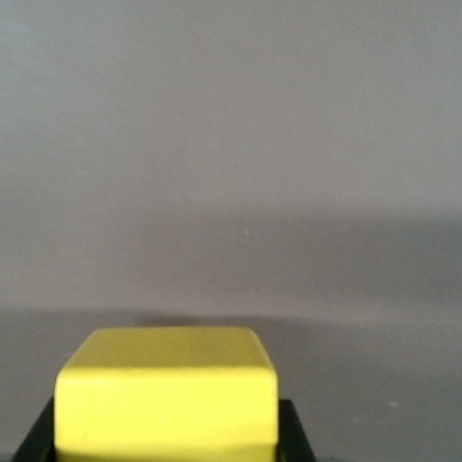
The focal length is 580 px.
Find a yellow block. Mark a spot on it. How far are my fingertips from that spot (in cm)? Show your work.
Where the fingertips would meet: at (176, 430), depth ≈ 16.4 cm
Yellow block: at (166, 410), depth ≈ 13.1 cm
Forward = object depth - fingertip depth = 13.1 - 16.4 = -3.3 cm
Right of the fingertips ≈ 0.0 cm
Down from the fingertips ≈ -1.7 cm
Total distance = √(forward² + right² + down²) = √((-3.3)² + 0.0² + (-1.7)²) = 3.7 cm
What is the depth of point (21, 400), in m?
0.212
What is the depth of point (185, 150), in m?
0.200
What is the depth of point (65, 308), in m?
0.207
